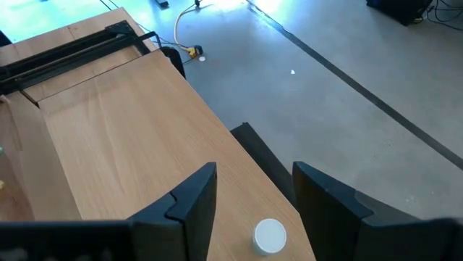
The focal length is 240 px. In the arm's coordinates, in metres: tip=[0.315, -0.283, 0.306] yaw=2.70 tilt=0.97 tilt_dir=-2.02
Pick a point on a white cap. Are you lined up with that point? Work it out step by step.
White cap: at (269, 238)
Going straight down, the gripper lands at: (243, 239)
Gap right in the image ~ 0.018 m
Gap up in the image ~ -0.010 m
Image right, in the arm's axes = (cos(yaw), sin(yaw)) = (cos(2.70), sin(2.70)) = (-0.904, 0.427)
Image up, in the arm's axes = (-sin(yaw), cos(yaw)) = (-0.427, -0.904)
Move = gap right * image right + gap up * image up = 0.018 * (-0.904, 0.427) + (-0.010) * (-0.427, -0.904) = (-0.012, 0.017) m
Goal = tip + move = (0.315, -0.283) + (-0.012, 0.017) = (0.303, -0.266) m
Length of the move = sqrt((-0.012)**2 + 0.017**2) = 0.021 m
Lined up (within 0.02 m)? 0.021 >= 0.02, so no
